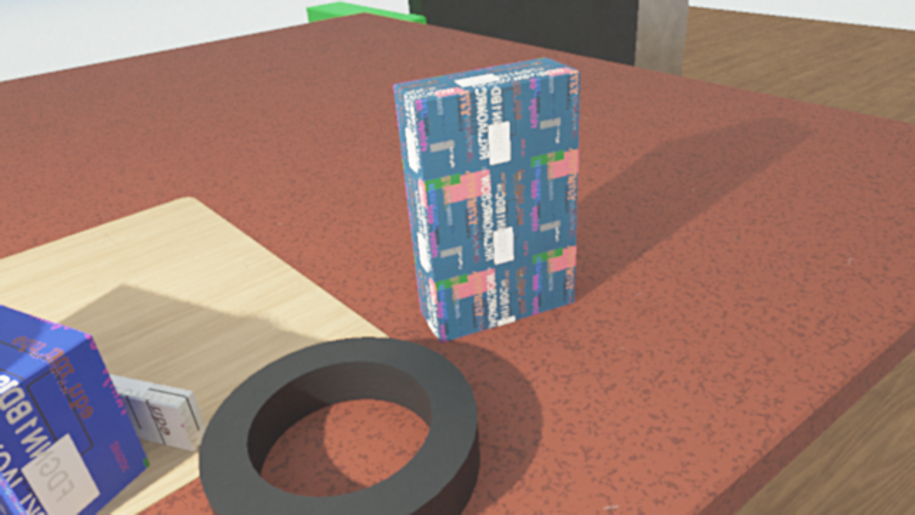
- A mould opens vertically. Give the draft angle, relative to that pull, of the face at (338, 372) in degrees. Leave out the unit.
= 0
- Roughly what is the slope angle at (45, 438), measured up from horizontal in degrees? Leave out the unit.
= 90
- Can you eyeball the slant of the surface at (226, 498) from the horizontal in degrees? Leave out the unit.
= 0
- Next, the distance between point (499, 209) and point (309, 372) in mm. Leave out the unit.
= 120
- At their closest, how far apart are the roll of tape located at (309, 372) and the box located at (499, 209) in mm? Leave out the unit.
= 31
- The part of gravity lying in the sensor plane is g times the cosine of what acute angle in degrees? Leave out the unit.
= 30
